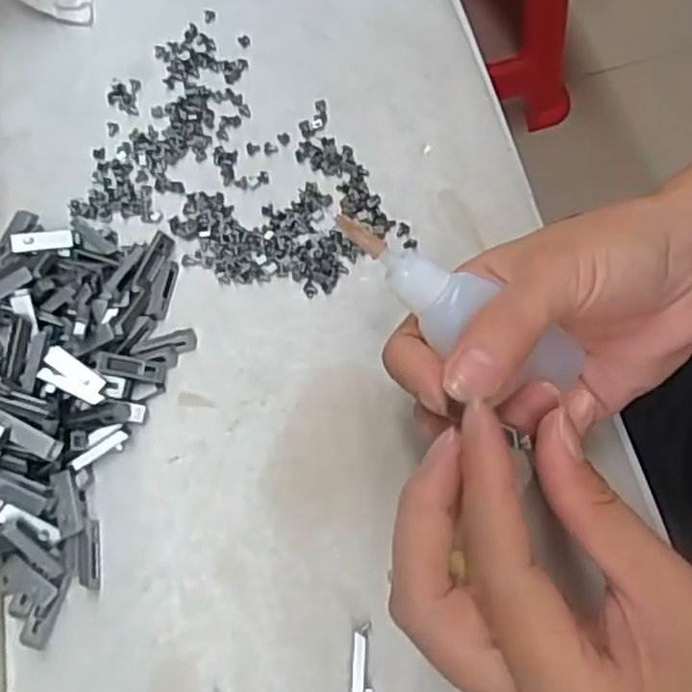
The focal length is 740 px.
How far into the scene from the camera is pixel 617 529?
0.187 meters

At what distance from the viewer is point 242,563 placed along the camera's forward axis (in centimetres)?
26.9

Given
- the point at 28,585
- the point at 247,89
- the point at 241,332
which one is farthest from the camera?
the point at 247,89

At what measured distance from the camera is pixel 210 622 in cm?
26.5

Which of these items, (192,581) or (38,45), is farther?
(38,45)

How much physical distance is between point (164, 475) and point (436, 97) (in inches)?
7.75

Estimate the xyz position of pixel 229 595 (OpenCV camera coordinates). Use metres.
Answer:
(-0.040, 0.086, 0.266)

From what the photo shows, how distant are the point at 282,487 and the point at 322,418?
0.095 ft

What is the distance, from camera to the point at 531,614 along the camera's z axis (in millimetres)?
169

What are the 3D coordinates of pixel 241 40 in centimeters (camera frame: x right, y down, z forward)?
(-4.9, -14.5, 34.5)

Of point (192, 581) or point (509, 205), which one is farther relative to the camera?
point (509, 205)

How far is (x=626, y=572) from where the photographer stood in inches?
7.23

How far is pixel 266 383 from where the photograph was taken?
290 millimetres

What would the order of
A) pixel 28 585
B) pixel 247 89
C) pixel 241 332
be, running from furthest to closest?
pixel 247 89, pixel 241 332, pixel 28 585

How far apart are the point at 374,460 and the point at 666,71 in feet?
3.704

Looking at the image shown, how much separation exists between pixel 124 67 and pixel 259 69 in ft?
0.211

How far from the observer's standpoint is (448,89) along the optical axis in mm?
326

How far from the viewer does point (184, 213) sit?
318 millimetres

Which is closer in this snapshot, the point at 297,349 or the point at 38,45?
the point at 297,349

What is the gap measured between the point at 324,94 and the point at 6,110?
0.487 ft

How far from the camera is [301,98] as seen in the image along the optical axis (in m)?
0.330

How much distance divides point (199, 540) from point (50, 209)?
15.7 centimetres

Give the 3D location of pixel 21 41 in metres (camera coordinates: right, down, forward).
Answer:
(-0.157, -0.147, 0.358)
